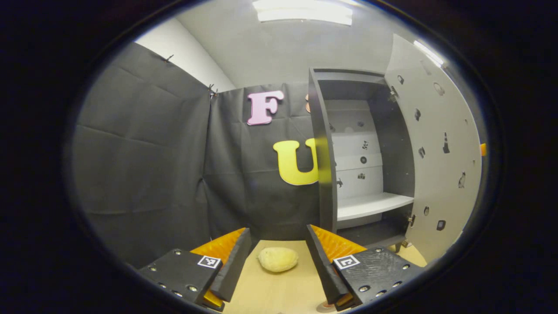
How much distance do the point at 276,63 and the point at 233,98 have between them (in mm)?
1709

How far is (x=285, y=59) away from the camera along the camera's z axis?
6.207 ft

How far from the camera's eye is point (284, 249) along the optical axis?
53.8 centimetres

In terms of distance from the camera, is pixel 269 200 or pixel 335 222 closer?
pixel 335 222

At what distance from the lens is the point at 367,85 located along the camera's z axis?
0.481 m

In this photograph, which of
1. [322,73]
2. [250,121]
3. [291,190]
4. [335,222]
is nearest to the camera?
[335,222]

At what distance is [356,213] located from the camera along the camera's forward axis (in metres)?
0.401

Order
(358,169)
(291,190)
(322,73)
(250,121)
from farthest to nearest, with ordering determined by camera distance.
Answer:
(250,121)
(291,190)
(358,169)
(322,73)

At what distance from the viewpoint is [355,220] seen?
25.57 inches

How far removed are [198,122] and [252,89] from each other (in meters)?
0.586

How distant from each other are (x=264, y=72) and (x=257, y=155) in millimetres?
2363

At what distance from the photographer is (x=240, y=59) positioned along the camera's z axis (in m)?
1.884

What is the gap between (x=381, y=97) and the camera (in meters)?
0.527

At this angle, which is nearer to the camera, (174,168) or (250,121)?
(174,168)

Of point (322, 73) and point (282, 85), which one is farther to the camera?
point (282, 85)

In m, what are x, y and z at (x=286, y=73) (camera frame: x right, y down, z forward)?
(0.155, -1.923, 2.285)

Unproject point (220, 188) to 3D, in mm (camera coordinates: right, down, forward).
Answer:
(-407, 238, 907)

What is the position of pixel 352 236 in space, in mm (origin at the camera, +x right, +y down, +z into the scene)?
(384, 459, 546)

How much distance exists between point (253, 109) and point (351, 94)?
731 millimetres

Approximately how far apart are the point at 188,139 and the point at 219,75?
1.972m

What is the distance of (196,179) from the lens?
2.762ft

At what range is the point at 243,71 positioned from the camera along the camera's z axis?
2226 mm

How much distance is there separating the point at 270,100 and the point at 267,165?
0.602 meters
